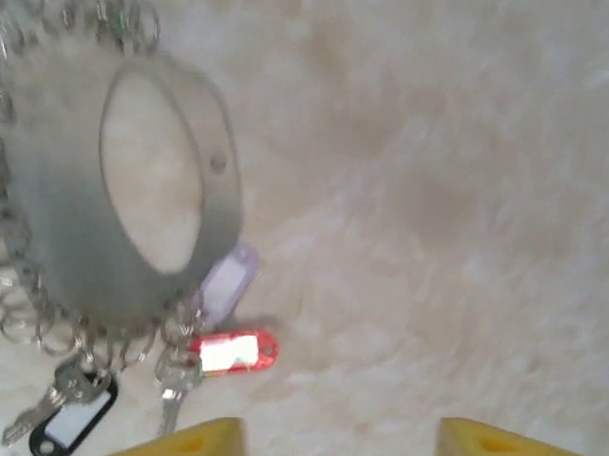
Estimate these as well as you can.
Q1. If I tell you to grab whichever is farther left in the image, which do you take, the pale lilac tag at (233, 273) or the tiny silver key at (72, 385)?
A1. the tiny silver key

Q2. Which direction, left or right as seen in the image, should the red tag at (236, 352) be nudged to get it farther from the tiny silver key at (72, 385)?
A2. right

